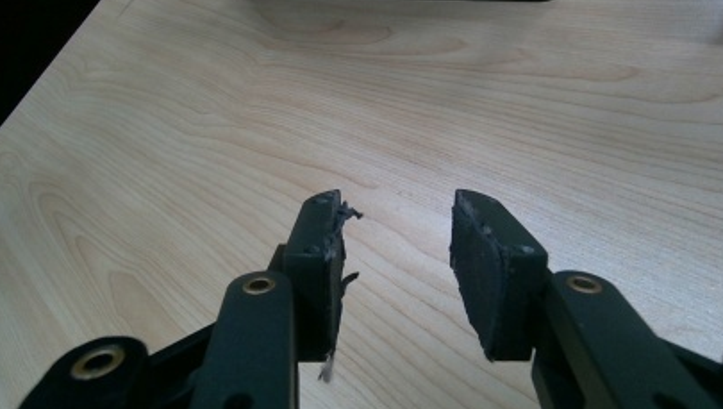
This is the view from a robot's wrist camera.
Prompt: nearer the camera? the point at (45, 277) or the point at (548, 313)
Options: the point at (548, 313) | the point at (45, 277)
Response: the point at (548, 313)

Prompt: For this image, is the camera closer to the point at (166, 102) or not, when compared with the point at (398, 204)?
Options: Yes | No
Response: No

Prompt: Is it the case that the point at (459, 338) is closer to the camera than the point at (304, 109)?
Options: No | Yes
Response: Yes

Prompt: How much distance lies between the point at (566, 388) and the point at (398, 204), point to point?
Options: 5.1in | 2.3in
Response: 5.1in

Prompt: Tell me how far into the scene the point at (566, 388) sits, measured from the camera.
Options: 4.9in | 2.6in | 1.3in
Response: 2.6in

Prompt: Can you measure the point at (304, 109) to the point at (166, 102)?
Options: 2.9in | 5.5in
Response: 5.5in

